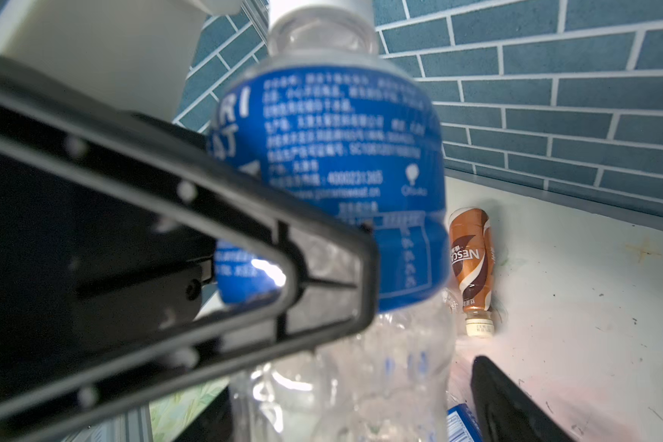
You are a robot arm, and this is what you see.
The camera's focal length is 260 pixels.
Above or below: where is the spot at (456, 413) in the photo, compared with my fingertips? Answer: Below.
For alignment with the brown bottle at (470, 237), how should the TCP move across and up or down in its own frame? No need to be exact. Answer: Right 15 cm, then down 9 cm.
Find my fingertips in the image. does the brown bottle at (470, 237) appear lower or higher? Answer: Higher.
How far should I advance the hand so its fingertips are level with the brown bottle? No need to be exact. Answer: Approximately 25 cm.
